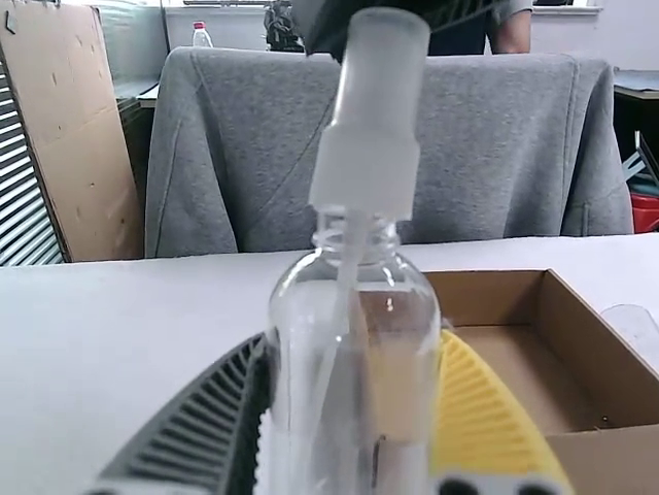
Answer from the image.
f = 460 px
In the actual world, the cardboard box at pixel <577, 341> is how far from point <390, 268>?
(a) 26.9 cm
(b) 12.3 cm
a
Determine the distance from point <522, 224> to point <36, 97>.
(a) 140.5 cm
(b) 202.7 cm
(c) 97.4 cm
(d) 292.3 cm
c
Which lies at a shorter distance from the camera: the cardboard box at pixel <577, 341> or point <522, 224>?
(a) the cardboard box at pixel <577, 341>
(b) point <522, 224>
a
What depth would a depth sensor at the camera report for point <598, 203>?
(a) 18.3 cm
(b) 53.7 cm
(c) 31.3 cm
b
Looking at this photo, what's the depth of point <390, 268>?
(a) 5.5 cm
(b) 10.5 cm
b
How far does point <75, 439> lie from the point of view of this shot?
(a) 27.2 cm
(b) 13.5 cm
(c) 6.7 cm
a
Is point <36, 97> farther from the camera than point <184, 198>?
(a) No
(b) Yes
b
